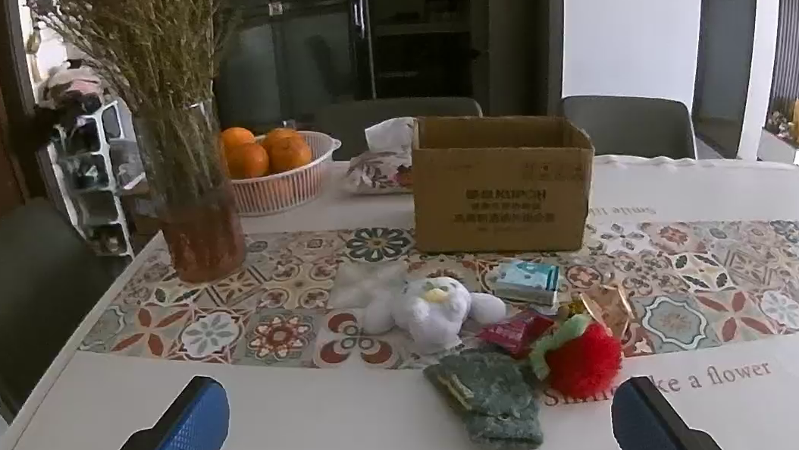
Question: Is the open cardboard box at (502, 184) narrow enough to fit between gripper fingers opened all the way to 400 mm?
Answer: yes

Question: Which way, up or down in the image, would the open cardboard box at (502, 184) have to slide to end up at the white plush toy?
Answer: down

